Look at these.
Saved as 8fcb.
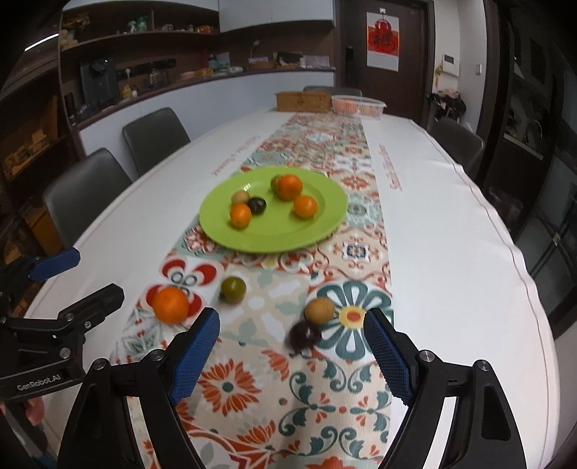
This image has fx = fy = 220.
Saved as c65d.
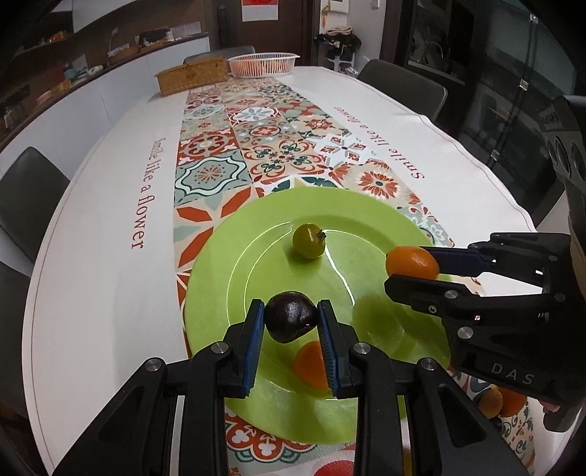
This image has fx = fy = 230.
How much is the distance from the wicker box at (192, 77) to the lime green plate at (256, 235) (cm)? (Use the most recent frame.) Approximately 74.9 centimetres.
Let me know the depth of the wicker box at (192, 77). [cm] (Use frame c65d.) Estimated at 55.4 centimetres.
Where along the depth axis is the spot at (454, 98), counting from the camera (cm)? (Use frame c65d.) 129.5 centimetres.
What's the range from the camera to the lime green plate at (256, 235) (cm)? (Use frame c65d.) About 19.4 centimetres.
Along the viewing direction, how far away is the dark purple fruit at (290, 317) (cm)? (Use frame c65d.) Its depth is about 10.8 centimetres.
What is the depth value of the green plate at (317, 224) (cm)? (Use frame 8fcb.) Depth: 28.4 centimetres.
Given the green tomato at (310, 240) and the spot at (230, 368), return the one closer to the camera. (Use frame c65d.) The spot at (230, 368) is the nearer one.
